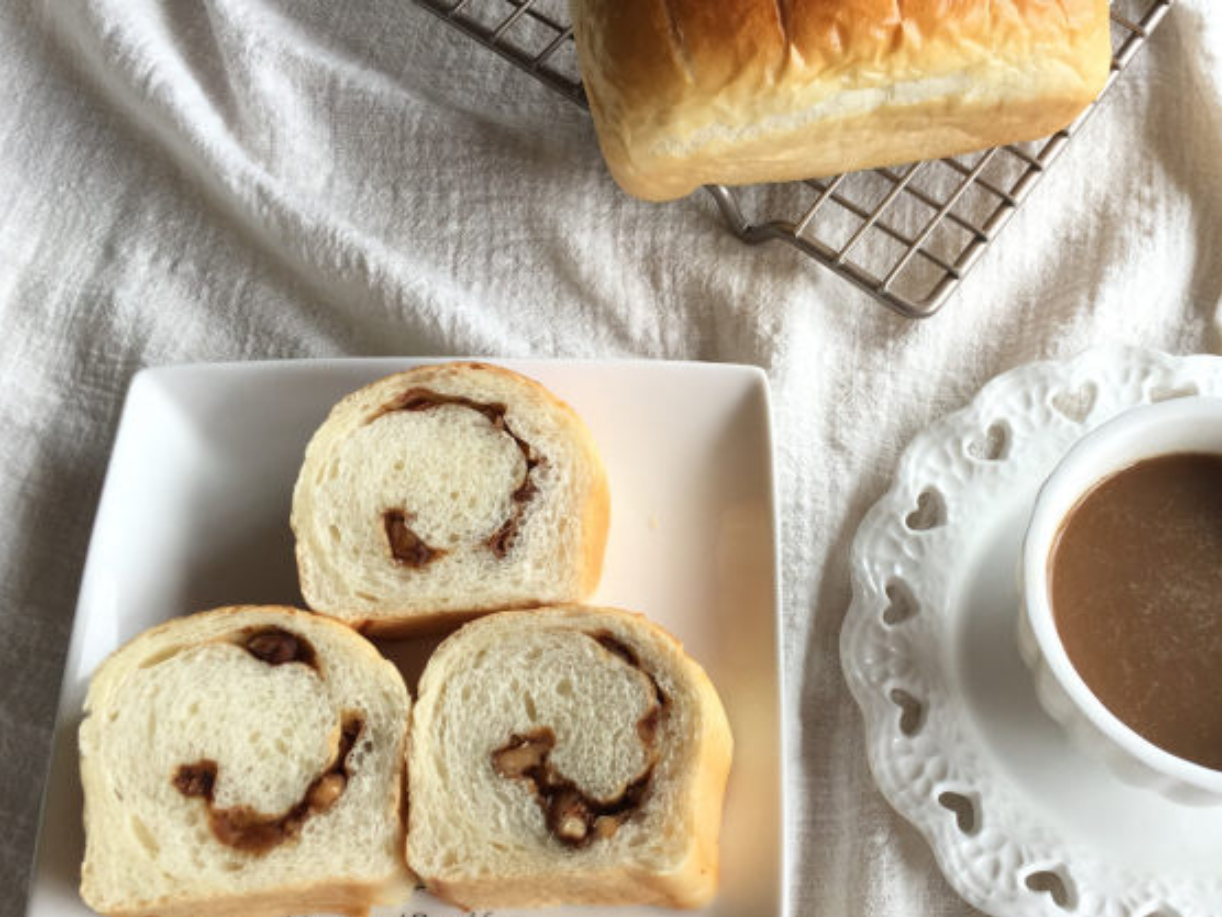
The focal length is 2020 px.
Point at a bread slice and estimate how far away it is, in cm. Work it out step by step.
Location: (245, 770)
Opposite edges: (82, 863), (407, 700)
Size in the image = sqrt((407 - 82)^2 + (863 - 700)^2) = 364 px
Physical size ≈ 8.0 cm
Depth = focal length * physical size / size in the image = 2020 * 8.0 / 364 = 44.4 cm
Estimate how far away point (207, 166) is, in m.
0.529
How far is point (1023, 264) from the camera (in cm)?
53.2
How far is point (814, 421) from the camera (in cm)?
51.0
